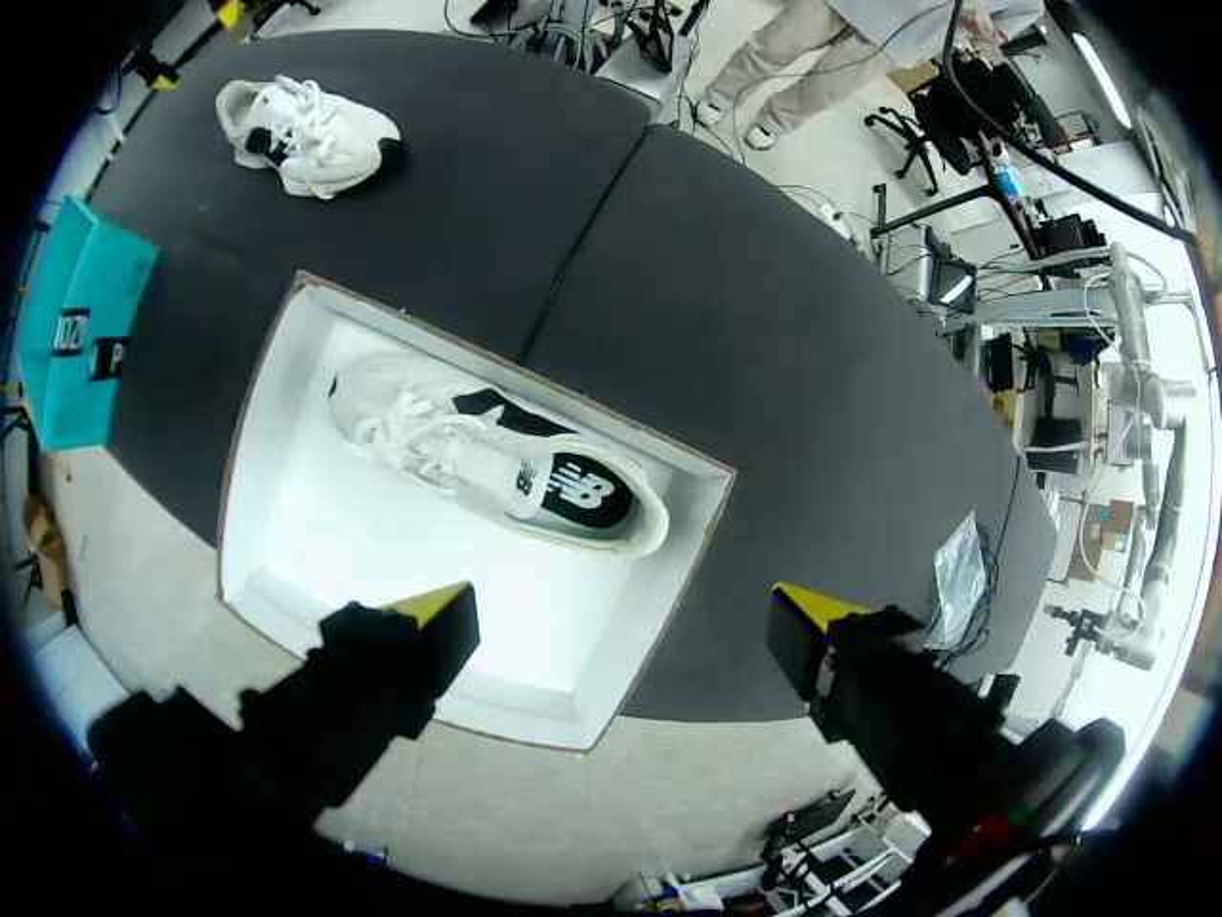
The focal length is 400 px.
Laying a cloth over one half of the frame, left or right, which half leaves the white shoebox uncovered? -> Right.
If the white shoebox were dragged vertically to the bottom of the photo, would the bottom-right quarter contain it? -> No.
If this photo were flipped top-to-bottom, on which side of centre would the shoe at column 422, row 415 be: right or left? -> Left.
